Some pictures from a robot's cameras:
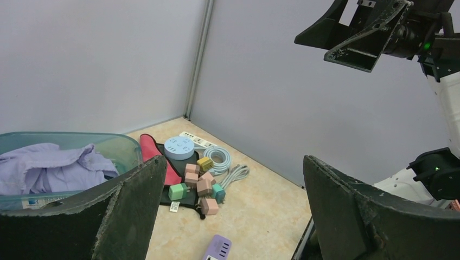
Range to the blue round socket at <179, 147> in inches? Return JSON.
{"value_in": 33.3}
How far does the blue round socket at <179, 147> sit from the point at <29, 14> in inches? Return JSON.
{"value_in": 20.9}
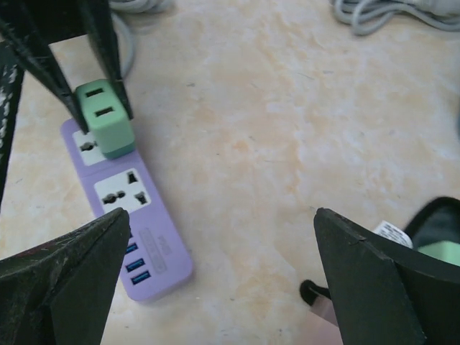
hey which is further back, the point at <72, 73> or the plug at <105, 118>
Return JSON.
{"value": "point at <72, 73>"}
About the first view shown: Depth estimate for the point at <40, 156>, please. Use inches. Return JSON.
{"value_in": 21.5}
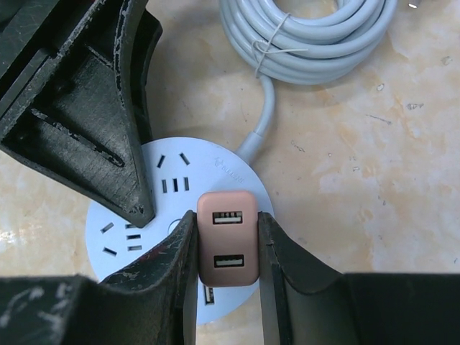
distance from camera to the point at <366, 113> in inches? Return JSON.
{"value_in": 8.0}
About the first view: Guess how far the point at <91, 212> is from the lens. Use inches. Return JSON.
{"value_in": 2.8}
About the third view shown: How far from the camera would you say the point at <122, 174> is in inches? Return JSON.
{"value_in": 6.3}
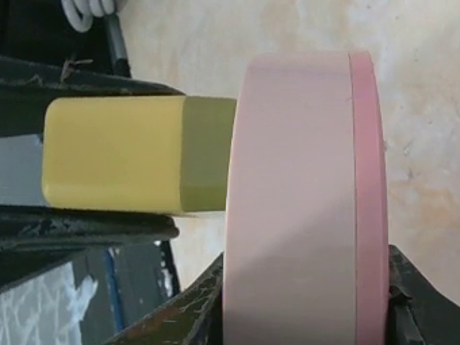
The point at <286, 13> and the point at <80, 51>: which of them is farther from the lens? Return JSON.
{"value": "point at <80, 51>"}
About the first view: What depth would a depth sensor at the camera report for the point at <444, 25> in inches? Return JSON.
{"value_in": 14.7}
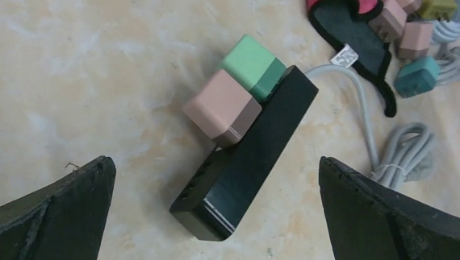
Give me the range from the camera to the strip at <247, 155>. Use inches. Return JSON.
{"value_in": 9.6}
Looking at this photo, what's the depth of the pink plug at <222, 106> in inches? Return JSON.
{"value_in": 9.7}
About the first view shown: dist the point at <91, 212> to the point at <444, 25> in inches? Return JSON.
{"value_in": 20.7}
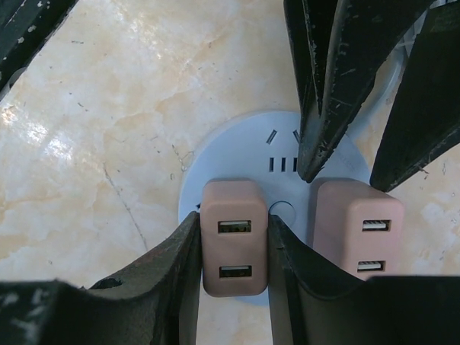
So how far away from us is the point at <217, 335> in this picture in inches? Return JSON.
{"value_in": 8.4}
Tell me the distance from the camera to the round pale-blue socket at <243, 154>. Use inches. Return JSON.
{"value_in": 6.5}
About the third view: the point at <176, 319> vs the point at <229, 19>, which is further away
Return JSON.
{"value": "point at <229, 19>"}
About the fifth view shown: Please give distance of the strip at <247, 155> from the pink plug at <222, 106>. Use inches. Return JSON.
{"value_in": 1.5}
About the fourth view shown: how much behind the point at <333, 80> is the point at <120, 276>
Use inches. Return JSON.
{"value_in": 11.7}
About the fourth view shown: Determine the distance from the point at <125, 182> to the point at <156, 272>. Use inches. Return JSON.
{"value_in": 9.8}
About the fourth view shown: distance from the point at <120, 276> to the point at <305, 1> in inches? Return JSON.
{"value_in": 8.8}
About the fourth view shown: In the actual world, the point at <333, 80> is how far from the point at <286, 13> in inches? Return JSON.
{"value_in": 7.7}
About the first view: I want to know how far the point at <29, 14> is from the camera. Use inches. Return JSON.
{"value_in": 21.1}
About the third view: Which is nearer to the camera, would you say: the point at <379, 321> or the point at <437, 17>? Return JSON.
{"value": "point at <379, 321>"}
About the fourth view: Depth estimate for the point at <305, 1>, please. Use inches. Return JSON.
{"value_in": 11.3}
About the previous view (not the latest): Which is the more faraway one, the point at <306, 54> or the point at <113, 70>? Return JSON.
{"value": "point at <306, 54>"}
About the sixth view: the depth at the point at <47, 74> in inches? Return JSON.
{"value_in": 6.9}
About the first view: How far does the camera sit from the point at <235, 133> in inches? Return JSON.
{"value_in": 42.5}
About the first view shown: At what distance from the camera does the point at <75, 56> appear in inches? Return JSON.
{"value_in": 25.7}
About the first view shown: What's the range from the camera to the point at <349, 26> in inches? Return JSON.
{"value_in": 16.1}
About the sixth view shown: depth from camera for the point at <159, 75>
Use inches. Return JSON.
{"value_in": 7.1}
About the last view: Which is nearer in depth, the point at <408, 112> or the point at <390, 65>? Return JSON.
{"value": "point at <408, 112>"}
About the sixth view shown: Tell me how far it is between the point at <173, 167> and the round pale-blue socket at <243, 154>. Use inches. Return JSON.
{"value_in": 1.8}
